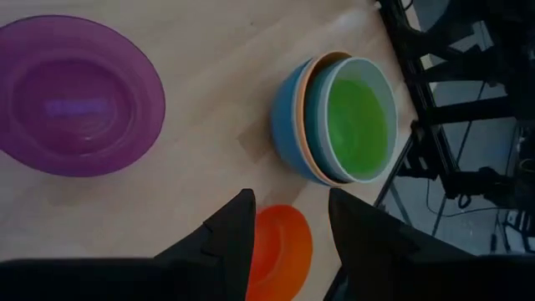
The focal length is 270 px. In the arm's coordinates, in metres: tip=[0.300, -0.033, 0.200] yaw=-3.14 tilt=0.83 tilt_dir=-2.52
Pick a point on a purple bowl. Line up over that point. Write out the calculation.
Purple bowl: pixel (82, 99)
Where the gripper would land: (139, 188)
Gap right in the picture ≈ -0.051 m
Gap up in the picture ≈ 0.078 m
Picture right, in the arm's axes = (cos(yaw), sin(yaw)) = (cos(-3.14), sin(-3.14)) = (-1.000, -0.002)
Picture up, in the arm's axes = (-sin(yaw), cos(yaw)) = (0.002, -1.000)
Move = gap right × picture right + gap up × picture up = -0.051 × (-1.000, -0.002) + 0.078 × (0.002, -1.000) = (0.051, -0.078) m
New position = tip + move = (0.300, -0.033) + (0.051, -0.078) = (0.351, -0.111) m
Length of the move = √(0.051² + (-0.078)²) = 0.093 m
Lined up to begin with (within 0.02 m)? 0.093 ≥ 0.02, so no
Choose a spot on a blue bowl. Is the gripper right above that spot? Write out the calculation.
Blue bowl: pixel (282, 111)
Where the gripper would land: (139, 188)
Gap right in the picture ≈ 0.139 m
Gap up in the picture ≈ 0.088 m
Picture right, in the arm's axes = (cos(yaw), sin(yaw)) = (cos(-3.14), sin(-3.14)) = (-1.000, -0.002)
Picture up, in the arm's axes = (-sin(yaw), cos(yaw)) = (0.002, -1.000)
Move = gap right × picture right + gap up × picture up = 0.139 × (-1.000, -0.002) + 0.088 × (0.002, -1.000) = (-0.139, -0.088) m
New position = tip + move = (0.300, -0.033) + (-0.139, -0.088) = (0.161, -0.121) m
Length of the move = √((-0.139)² + (-0.088)²) = 0.165 m
Lined up (within 0.02 m)? 0.165 ≥ 0.02, so no
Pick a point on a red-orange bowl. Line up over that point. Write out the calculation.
Red-orange bowl: pixel (282, 237)
Where the gripper would land: (139, 188)
Gap right in the picture ≈ 0.182 m
Gap up in the picture ≈ -0.069 m
Picture right, in the arm's axes = (cos(yaw), sin(yaw)) = (cos(-3.14), sin(-3.14)) = (-1.000, -0.002)
Picture up, in the arm's axes = (-sin(yaw), cos(yaw)) = (0.002, -1.000)
Move = gap right × picture right + gap up × picture up = 0.182 × (-1.000, -0.002) + (-0.069) × (0.002, -1.000) = (-0.182, 0.069) m
New position = tip + move = (0.300, -0.033) + (-0.182, 0.069) = (0.118, 0.036) m
Length of the move = √((-0.182)² + 0.069²) = 0.195 m
Lined up to begin with (within 0.02 m)? 0.195 ≥ 0.02, so no
